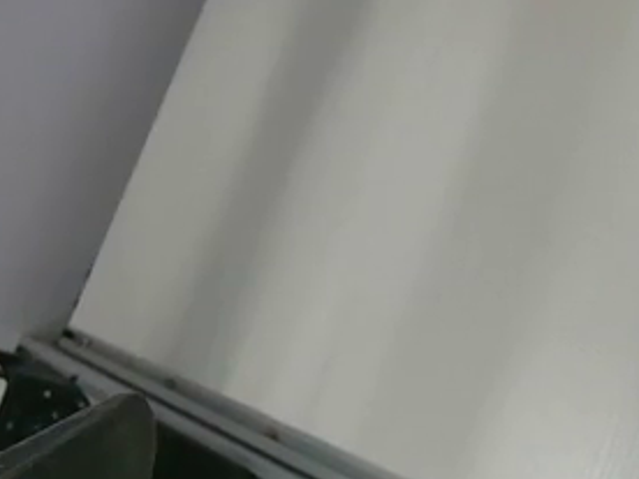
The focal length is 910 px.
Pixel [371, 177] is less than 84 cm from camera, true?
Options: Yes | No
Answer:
Yes
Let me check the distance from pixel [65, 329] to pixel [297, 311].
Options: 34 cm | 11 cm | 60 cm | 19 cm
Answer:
34 cm
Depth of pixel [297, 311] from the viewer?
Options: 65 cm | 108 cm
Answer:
65 cm
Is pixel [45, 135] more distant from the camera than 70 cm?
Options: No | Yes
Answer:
Yes
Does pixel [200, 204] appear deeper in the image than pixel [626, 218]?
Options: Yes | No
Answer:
Yes
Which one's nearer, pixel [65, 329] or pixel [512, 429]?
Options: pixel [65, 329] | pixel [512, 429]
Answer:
pixel [512, 429]
